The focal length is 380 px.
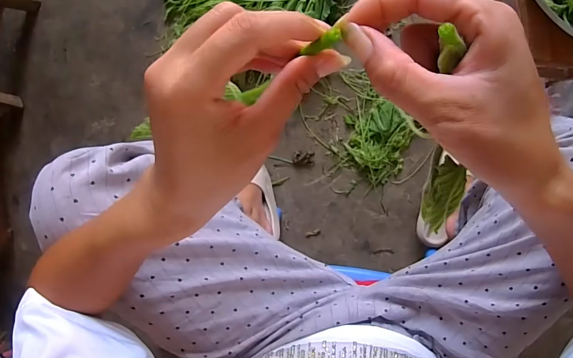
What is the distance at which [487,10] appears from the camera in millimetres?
135

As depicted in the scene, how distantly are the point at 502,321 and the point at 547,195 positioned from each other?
26.1 centimetres

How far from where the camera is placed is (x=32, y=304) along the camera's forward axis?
0.256 metres

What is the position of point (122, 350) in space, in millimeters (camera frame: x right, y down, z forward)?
(-126, 139, 261)

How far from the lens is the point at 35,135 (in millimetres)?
926

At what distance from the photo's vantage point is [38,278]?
273 mm

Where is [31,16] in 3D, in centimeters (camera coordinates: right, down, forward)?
(-73.7, -44.7, 85.1)

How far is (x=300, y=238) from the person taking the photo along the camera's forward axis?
83.4 centimetres

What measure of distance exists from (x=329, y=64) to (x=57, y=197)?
0.284 m

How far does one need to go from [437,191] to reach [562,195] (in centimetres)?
7.5

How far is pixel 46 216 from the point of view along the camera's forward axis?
318 millimetres

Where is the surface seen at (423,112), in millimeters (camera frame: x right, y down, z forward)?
(57, -27, 150)

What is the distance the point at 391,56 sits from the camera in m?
0.150

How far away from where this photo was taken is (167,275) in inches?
14.93

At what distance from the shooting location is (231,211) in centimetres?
47.7
